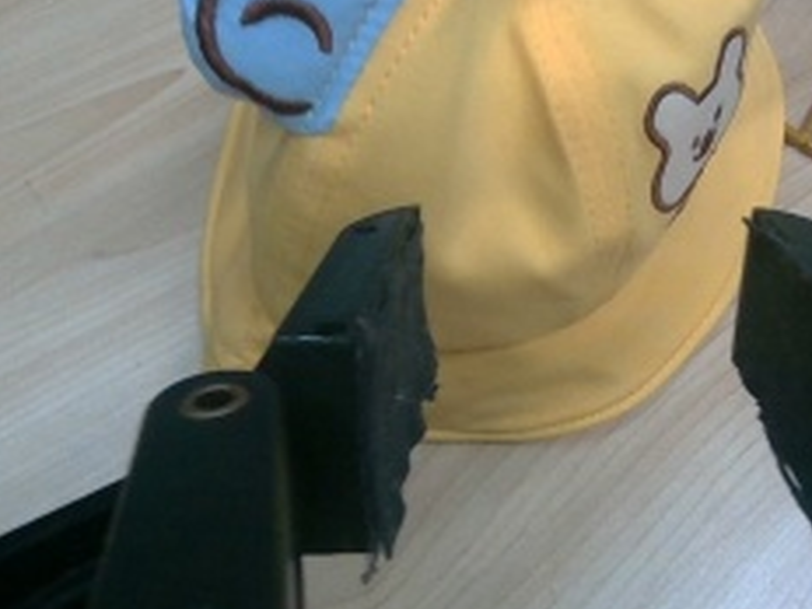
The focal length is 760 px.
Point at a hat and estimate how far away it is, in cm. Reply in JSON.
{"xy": [474, 36], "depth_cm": 16.1}
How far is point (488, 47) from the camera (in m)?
0.166
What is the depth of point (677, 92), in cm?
17.8
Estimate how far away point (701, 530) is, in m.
0.223
